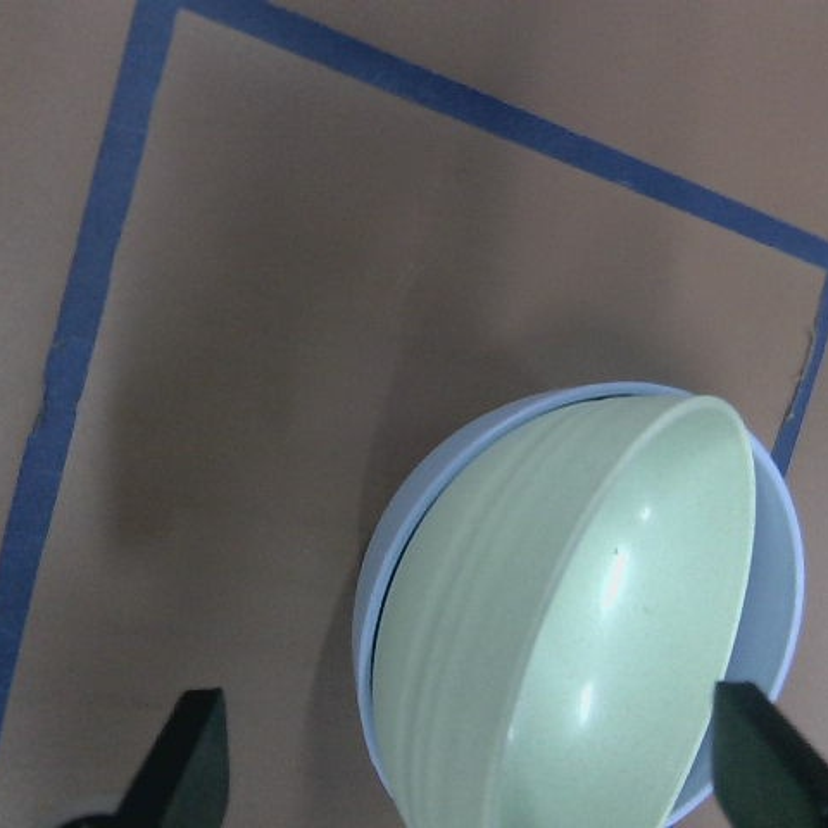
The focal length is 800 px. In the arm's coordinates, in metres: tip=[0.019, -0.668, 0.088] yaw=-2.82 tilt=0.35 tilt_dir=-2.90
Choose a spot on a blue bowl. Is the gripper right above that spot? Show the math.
Blue bowl: at (401, 549)
Spot straight below the gripper: (463, 704)
Gap right in the image ~ -0.001 m
Gap up in the image ~ 0.022 m
Image right, in the arm's axes = (cos(yaw), sin(yaw)) = (cos(-2.82), sin(-2.82)) = (-0.949, -0.316)
Image up, in the arm's axes = (-sin(yaw), cos(yaw)) = (0.316, -0.949)
Move = gap right * image right + gap up * image up = -0.001 * (-0.949, -0.316) + 0.022 * (0.316, -0.949) = (0.008, -0.021) m
Goal = tip + move = (0.019, -0.668) + (0.008, -0.021) = (0.027, -0.689) m
Distance to move = sqrt(0.008**2 + (-0.021)**2) = 0.022 m
Lined up (within 0.02 m)? 0.022 >= 0.02, so no
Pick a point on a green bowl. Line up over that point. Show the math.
Green bowl: at (585, 623)
Spot straight below the gripper: (463, 704)
Gap right in the image ~ 0.073 m
Gap up in the image ~ -0.022 m, ignoring height (the point only appears above the landing spot because of the viewpoint)
Image right, in the arm's axes = (cos(yaw), sin(yaw)) = (cos(-2.82), sin(-2.82)) = (-0.949, -0.316)
Image up, in the arm's axes = (-sin(yaw), cos(yaw)) = (0.316, -0.949)
Move = gap right * image right + gap up * image up = 0.073 * (-0.949, -0.316) + (-0.022) * (0.316, -0.949) = (-0.076, -0.002) m
Goal = tip + move = (0.019, -0.668) + (-0.076, -0.002) = (-0.057, -0.670) m
Distance to move = sqrt((-0.076)**2 + (-0.002)**2) = 0.076 m
Lined up before the move (within 0.02 m)? 0.076 >= 0.02, so no
